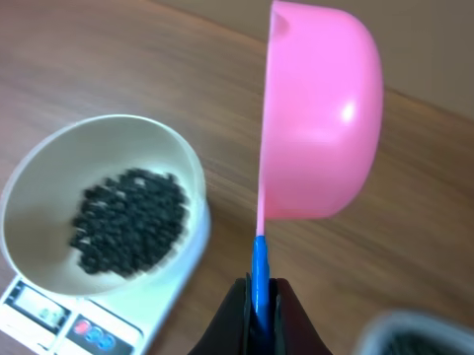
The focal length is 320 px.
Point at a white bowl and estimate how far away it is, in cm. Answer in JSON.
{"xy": [113, 143], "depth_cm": 32.7}
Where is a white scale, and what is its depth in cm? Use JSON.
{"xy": [109, 324], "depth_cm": 30.1}
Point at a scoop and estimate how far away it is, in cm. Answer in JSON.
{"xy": [323, 70], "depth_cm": 9.2}
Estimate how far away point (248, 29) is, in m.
0.490
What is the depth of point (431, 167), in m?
0.403
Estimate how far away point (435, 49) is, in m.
0.379
